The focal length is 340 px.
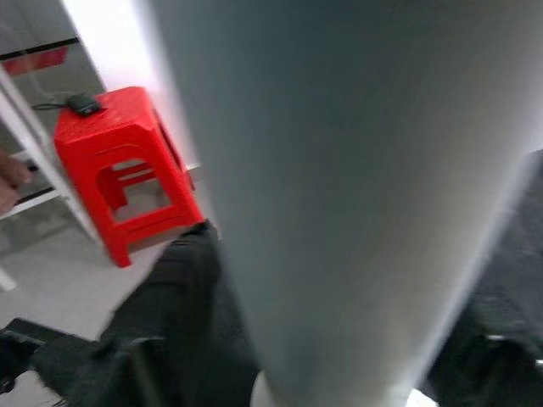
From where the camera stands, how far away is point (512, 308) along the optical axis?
0.062m

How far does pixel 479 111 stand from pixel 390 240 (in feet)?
0.065

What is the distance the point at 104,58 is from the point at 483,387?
1.063 meters

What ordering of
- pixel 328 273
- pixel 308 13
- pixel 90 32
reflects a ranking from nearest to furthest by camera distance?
pixel 308 13, pixel 328 273, pixel 90 32

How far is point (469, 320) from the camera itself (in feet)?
0.201

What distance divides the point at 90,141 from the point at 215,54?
0.871 m

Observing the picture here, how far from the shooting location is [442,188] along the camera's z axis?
4.4 centimetres

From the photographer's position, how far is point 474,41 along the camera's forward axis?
1.33 inches

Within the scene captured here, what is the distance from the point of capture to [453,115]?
0.038 m

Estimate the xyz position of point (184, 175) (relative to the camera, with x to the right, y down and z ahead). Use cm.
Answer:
(-24.6, -7.2, 102.4)

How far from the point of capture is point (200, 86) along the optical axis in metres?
0.041

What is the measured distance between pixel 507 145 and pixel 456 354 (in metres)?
0.042

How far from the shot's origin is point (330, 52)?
34 millimetres

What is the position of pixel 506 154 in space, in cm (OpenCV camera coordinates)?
(3.1, -0.6, 4.3)

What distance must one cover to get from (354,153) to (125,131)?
33.85 inches

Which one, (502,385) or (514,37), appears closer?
(514,37)

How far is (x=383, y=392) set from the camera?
6.8 cm

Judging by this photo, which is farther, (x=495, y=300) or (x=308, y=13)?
(x=495, y=300)

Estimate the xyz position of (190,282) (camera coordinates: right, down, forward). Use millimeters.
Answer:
(-16, 18, 72)

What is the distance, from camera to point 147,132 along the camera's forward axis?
83.2 centimetres

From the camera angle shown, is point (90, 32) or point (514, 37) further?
point (90, 32)

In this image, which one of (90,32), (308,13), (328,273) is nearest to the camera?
(308,13)

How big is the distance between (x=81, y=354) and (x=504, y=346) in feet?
0.257
